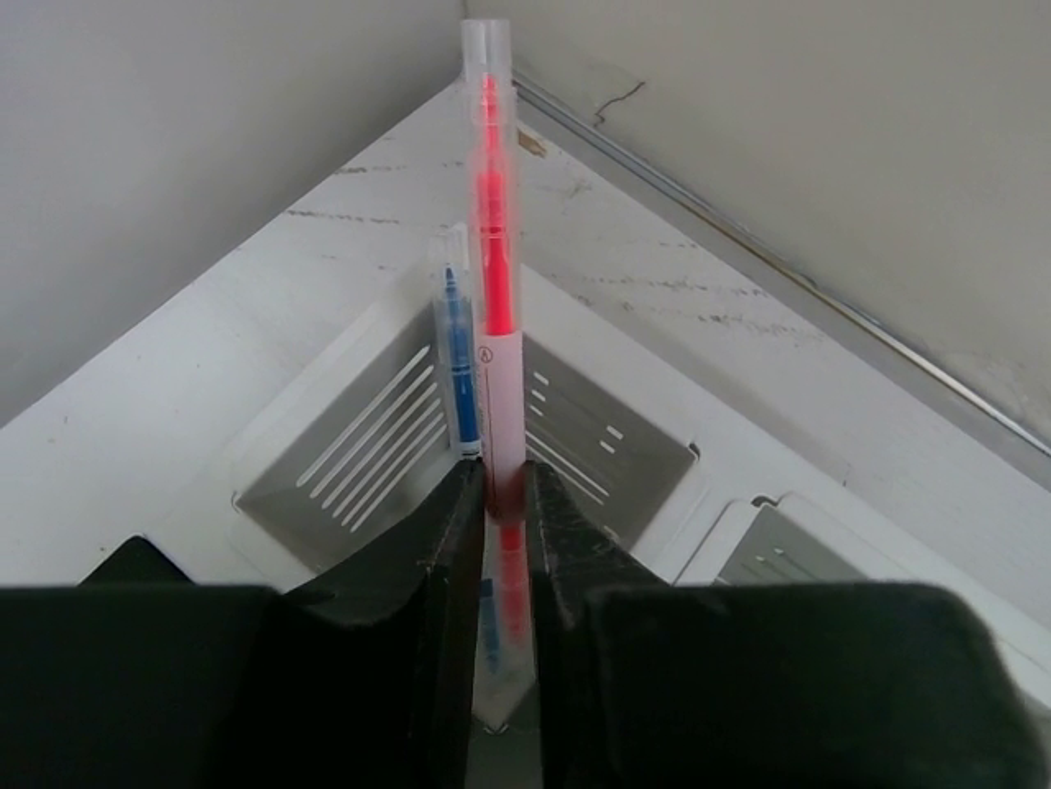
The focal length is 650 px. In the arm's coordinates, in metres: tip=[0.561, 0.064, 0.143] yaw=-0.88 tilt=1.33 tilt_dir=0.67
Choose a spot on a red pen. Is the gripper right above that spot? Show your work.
Red pen: at (493, 247)
Going straight down, the gripper lands at: (504, 473)
Gap right in the image ≈ -0.004 m
Gap up in the image ≈ 0.029 m
Image right, in the arm's axes = (cos(yaw), sin(yaw)) = (cos(-0.88), sin(-0.88)) = (0.637, -0.771)
Image up, in the arm's axes = (-sin(yaw), cos(yaw)) = (0.771, 0.637)
Move = gap right × image right + gap up × image up = -0.004 × (0.637, -0.771) + 0.029 × (0.771, 0.637) = (0.020, 0.022) m
New position = tip + move = (0.561, 0.064) + (0.020, 0.022) = (0.581, 0.086) m
Distance to move = √(0.020² + 0.022²) = 0.030 m
Lined up (within 0.02 m)? 0.030 ≥ 0.02, so no
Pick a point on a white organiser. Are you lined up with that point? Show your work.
White organiser: at (353, 444)
Going straight down, the gripper lands at: (504, 473)
Gap right in the image ≈ -0.038 m
Gap up in the image ≈ 0.012 m
Image right, in the arm's axes = (cos(yaw), sin(yaw)) = (cos(-0.88), sin(-0.88)) = (0.637, -0.771)
Image up, in the arm's axes = (-sin(yaw), cos(yaw)) = (0.771, 0.637)
Move = gap right × image right + gap up × image up = -0.038 × (0.637, -0.771) + 0.012 × (0.771, 0.637) = (-0.015, 0.037) m
New position = tip + move = (0.561, 0.064) + (-0.015, 0.037) = (0.546, 0.101) m
Distance to move = √((-0.015)² + 0.037²) = 0.040 m
Lined up (within 0.02 m)? 0.040 ≥ 0.02, so no
